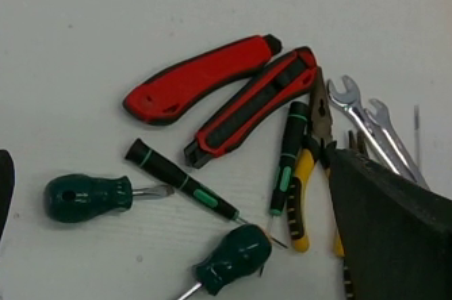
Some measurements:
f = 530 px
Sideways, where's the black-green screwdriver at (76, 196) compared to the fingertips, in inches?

left 2.7in

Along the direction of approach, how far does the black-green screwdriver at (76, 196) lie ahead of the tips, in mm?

roughly 90mm

